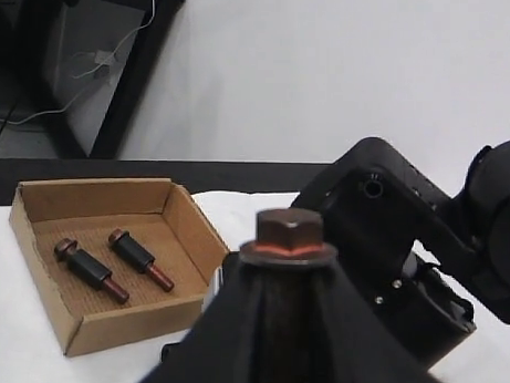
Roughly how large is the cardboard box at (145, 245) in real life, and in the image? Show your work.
True span ~ 16.4 cm
Endpoints: (31, 274), (213, 229)
Span in the image = sqrt((213 - 31)**2 + (274 - 229)**2) = 187 px
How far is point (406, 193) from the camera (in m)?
0.240
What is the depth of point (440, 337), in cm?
24.2
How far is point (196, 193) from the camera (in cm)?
63.3
